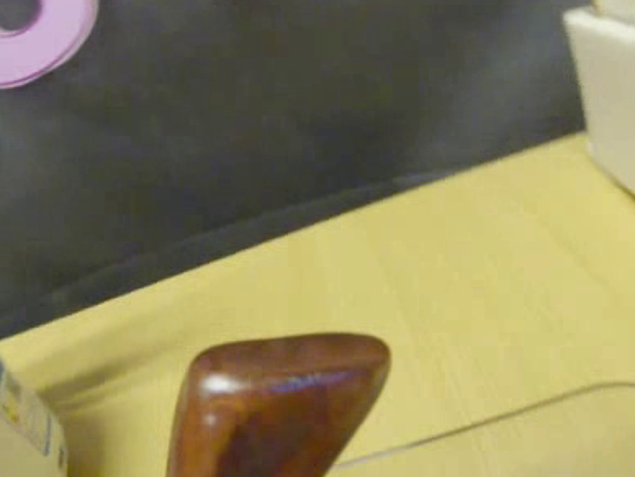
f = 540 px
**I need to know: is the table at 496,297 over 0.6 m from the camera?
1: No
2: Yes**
1

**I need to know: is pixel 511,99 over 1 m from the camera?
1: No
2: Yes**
1

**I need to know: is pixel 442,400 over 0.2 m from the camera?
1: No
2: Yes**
2

